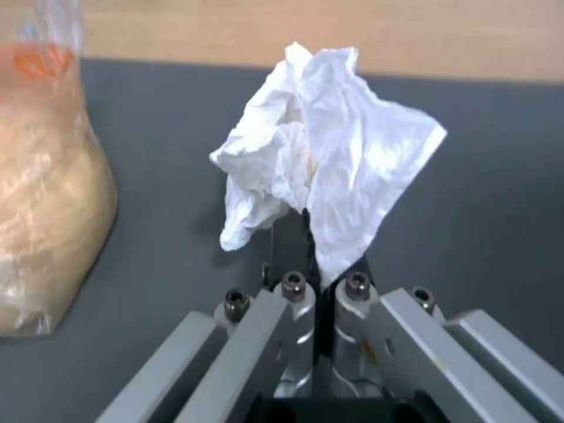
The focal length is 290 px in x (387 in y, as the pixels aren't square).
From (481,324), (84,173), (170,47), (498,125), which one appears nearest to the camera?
(481,324)

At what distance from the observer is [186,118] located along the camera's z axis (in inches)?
7.05

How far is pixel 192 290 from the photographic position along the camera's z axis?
11.8cm

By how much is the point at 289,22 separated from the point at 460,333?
25.1cm

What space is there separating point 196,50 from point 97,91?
0.252 ft

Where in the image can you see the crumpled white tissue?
[316, 153]

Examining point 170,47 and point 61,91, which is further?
point 170,47

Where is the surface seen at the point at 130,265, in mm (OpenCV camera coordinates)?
(-66, 17, 123)

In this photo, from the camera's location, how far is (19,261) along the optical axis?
0.318 feet

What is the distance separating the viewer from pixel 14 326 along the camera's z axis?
10.2 centimetres

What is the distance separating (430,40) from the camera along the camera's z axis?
253mm

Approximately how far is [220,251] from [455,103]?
0.179 m

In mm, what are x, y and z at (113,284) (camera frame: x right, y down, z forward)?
(-70, 23, 118)

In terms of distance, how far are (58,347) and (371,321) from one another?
4.40 inches

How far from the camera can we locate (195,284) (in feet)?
0.391

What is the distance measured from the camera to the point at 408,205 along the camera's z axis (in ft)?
0.480

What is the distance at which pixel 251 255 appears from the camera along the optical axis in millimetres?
127

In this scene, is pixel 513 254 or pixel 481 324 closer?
pixel 481 324
